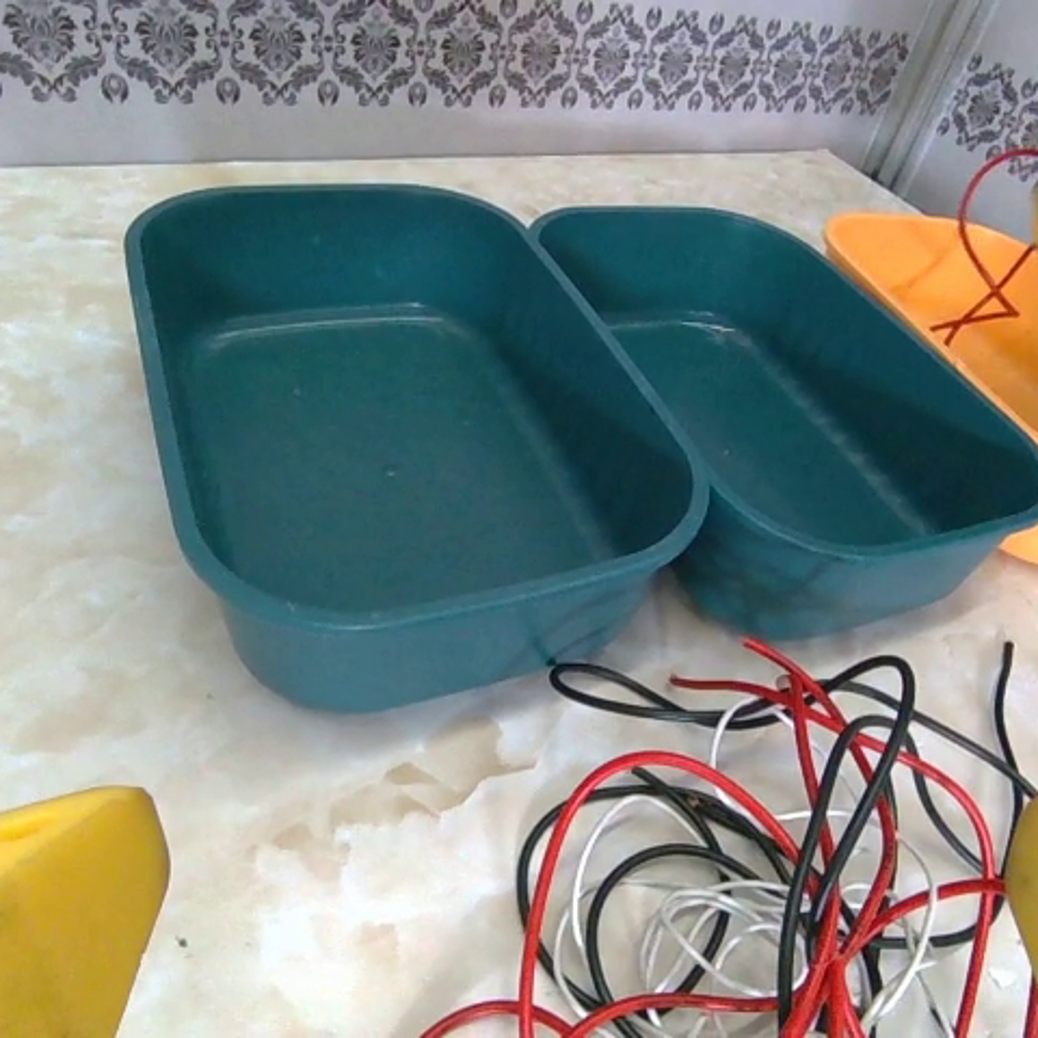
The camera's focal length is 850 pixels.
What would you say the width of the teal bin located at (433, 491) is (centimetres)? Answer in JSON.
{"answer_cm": 16.3}
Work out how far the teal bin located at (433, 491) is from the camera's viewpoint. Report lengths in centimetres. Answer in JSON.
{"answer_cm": 34.3}
